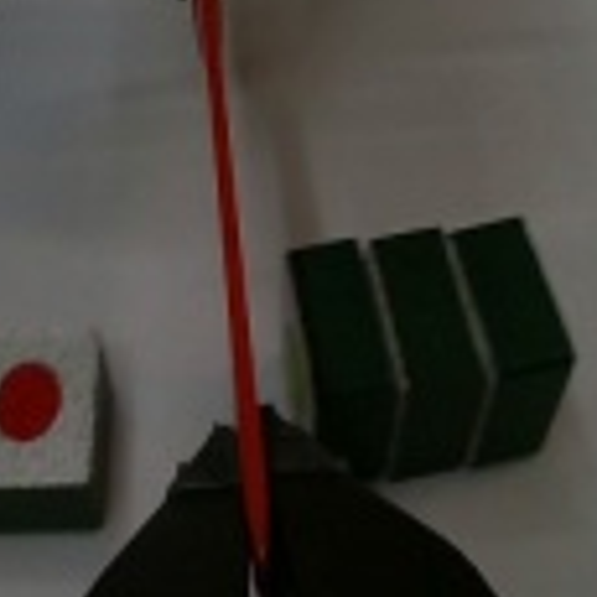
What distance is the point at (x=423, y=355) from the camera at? 0.194 m
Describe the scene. A dark gripper holds a thin red stick over a pale surface. To the right are three dark green blocks side by side, and at the left edge is a white-topped block with a red dot and a dark green base. The picture is dim and a bit blurry.
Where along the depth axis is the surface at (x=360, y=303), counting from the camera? 0.200 m
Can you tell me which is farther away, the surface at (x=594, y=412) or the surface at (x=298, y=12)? the surface at (x=298, y=12)
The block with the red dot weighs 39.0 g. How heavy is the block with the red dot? The block with the red dot weighs 39.0 g.
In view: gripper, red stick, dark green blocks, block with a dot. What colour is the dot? Red
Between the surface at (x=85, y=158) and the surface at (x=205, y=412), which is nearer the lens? the surface at (x=205, y=412)
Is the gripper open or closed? Closed on the red stick
